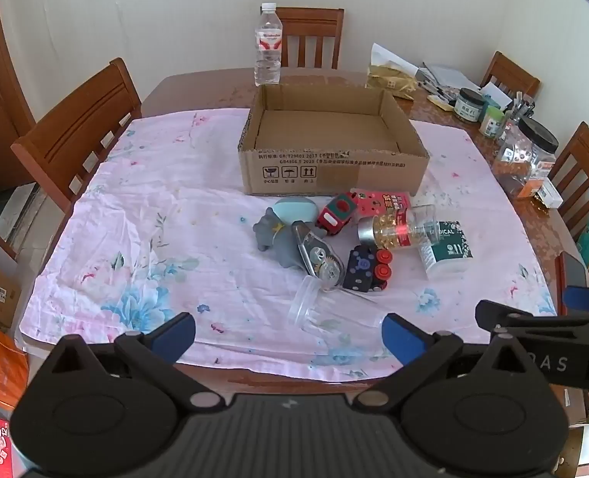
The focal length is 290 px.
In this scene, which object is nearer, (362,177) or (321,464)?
(321,464)

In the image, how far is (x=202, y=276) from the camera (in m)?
0.31

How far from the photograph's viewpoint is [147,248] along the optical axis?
32.9 cm

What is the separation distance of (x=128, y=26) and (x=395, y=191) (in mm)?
1565

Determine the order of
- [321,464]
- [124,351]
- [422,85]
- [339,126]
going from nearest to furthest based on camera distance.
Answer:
1. [321,464]
2. [124,351]
3. [339,126]
4. [422,85]

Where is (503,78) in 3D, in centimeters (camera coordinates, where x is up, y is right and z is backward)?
(86.8, 111.3, -103.6)

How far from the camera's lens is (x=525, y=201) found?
43.0cm

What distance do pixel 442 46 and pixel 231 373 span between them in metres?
1.71

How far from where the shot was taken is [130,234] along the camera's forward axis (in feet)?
1.12

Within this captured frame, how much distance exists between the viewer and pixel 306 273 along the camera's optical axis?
321mm

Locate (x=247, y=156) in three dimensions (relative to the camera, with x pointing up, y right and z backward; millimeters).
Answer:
(102, -57, -339)

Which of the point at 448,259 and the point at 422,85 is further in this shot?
the point at 422,85

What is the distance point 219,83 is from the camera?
0.65 m

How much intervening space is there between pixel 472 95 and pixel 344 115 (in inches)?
14.29

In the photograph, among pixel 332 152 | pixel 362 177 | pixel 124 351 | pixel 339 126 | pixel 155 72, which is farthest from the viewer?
pixel 155 72

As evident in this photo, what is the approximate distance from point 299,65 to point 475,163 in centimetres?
107.7

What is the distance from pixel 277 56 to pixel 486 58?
4.701 feet

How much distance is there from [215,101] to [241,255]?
43.3cm

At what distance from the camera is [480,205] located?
407 mm

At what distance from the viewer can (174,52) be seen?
3.811 ft

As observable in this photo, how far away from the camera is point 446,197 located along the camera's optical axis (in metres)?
0.41

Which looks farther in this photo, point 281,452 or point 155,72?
point 155,72

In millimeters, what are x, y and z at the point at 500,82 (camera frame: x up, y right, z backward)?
(856, 1117, -1071)
